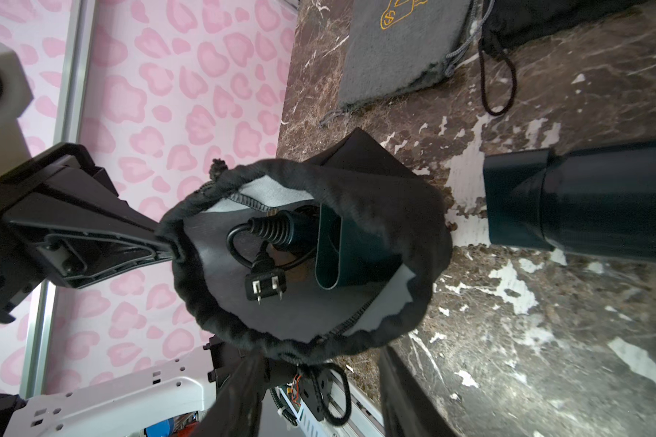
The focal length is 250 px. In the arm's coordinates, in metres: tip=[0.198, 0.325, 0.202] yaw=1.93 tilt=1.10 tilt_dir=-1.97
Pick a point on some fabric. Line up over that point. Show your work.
Fabric: at (405, 34)
Where the gripper would land: (510, 313)
Gap right in the image ≈ -0.073 m
Gap up in the image ≈ 0.319 m
Image right, in the arm's axes = (cos(yaw), sin(yaw)) = (cos(1.93), sin(1.93)) = (-0.352, 0.936)
Image up, in the arm's axes = (-sin(yaw), cos(yaw)) = (-0.936, -0.352)
Move = gap right · image right + gap up · image up = -0.073 · (-0.352, 0.936) + 0.319 · (-0.936, -0.352) = (-0.273, -0.181) m
New position = tip + move = (0.198, 0.325) + (-0.273, -0.181) = (-0.075, 0.144) m
Distance to move = √((-0.273)² + (-0.181)²) = 0.328 m
Lined up to begin with (within 0.02 m)? 0.328 ≥ 0.02, so no
